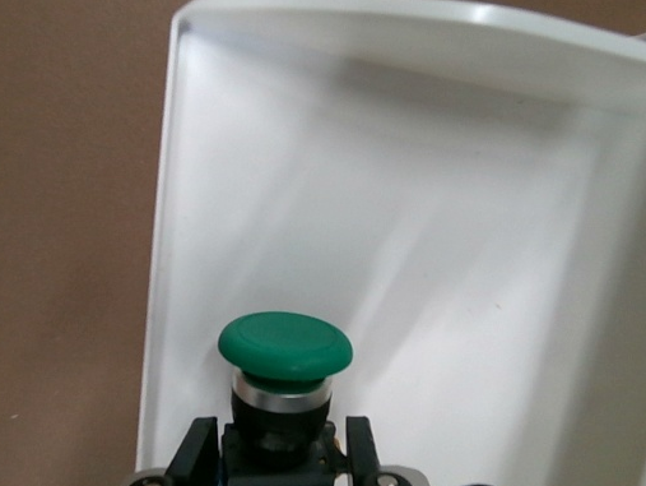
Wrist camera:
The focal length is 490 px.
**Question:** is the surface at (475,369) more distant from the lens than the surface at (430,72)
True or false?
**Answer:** True

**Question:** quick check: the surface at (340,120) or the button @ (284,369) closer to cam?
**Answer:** The button @ (284,369)

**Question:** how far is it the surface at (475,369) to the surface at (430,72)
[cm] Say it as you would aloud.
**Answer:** Twelve centimetres

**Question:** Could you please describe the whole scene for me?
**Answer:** A green mushroom-shaped push button with a silver collar and a black base is at the bottom of the view, between black gripper fingers. Behind it is a white tray or bin with raised edges, resting on a plain brown surface.

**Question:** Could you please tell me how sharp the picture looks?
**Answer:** Slightly soft and a bit grainy.

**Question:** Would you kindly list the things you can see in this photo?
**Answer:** I can see a green push button, black gripper fingers, a white tray and a brown surface.

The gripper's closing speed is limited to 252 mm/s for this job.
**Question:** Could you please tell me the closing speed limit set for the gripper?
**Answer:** 252 mm/s

